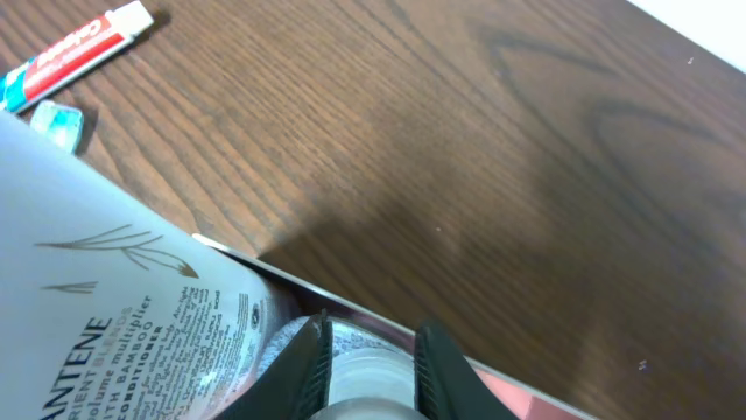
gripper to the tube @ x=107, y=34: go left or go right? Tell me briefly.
Hmm, left.
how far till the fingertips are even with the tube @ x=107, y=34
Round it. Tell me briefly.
20 centimeters more.
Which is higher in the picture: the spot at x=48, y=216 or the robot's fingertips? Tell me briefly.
The spot at x=48, y=216 is higher in the picture.
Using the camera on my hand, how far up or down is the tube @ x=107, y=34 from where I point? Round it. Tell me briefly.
That's 7 centimeters up, gripper frame.
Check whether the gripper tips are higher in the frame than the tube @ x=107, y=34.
No.
